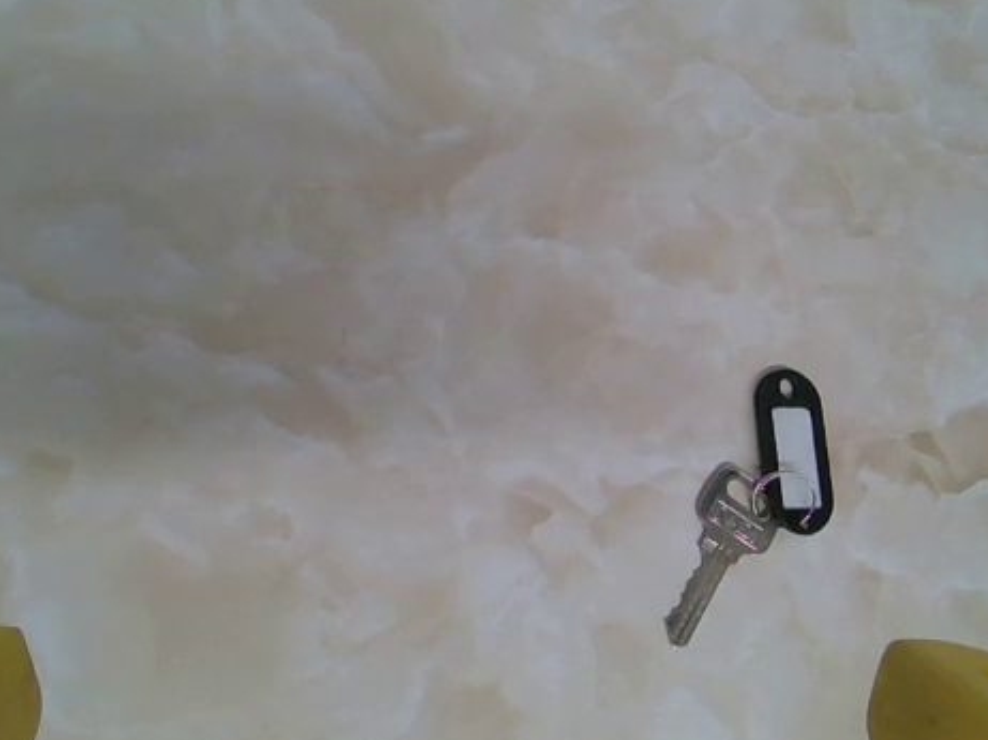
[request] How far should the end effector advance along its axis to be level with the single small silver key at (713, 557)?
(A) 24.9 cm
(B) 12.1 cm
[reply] (B) 12.1 cm
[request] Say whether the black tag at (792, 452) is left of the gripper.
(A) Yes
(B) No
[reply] (B) No
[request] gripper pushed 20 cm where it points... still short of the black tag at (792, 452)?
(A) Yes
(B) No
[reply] (B) No
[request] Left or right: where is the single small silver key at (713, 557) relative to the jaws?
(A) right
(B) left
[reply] (A) right
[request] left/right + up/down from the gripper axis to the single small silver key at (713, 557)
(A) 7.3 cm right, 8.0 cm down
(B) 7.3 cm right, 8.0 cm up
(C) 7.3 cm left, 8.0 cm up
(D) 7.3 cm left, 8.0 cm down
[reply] (A) 7.3 cm right, 8.0 cm down
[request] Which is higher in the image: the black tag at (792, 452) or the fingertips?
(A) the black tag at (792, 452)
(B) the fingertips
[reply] (A) the black tag at (792, 452)
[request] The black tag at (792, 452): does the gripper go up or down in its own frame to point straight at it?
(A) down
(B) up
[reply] (A) down
